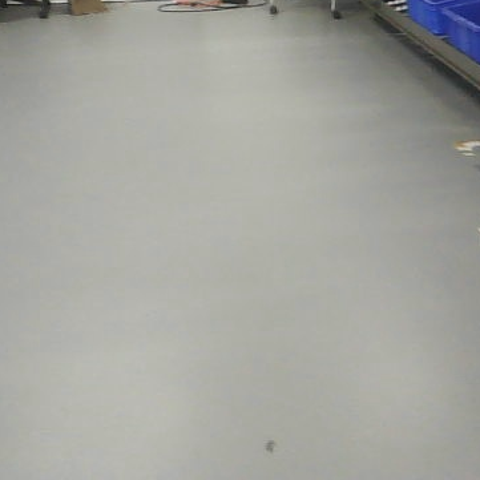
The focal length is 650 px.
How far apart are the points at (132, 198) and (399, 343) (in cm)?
101.2
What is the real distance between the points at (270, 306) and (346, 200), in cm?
57.8
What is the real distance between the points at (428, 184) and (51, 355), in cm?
119.9
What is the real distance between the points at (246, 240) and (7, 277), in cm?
63.0
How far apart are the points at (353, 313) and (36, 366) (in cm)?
69.7
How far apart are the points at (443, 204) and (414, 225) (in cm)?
14.0
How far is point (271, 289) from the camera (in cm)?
163.0
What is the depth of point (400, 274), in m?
1.65
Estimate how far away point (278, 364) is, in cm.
138.4
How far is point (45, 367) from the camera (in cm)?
136.7
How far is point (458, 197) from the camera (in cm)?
200.7
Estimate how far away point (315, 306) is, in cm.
154.0
